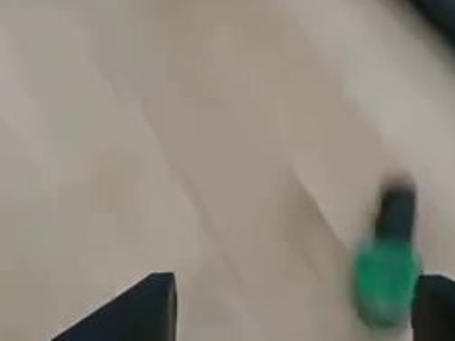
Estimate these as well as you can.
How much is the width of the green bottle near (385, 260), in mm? 22 mm
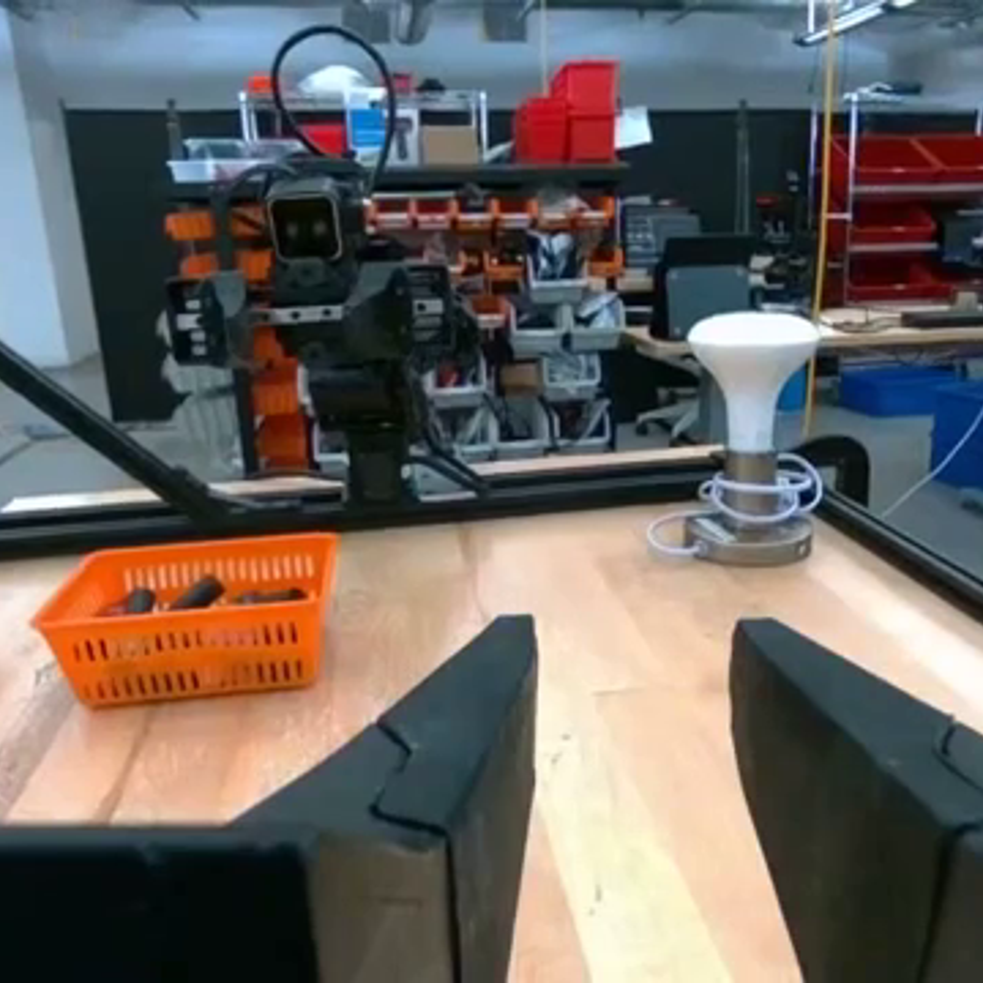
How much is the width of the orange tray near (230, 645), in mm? 141 mm
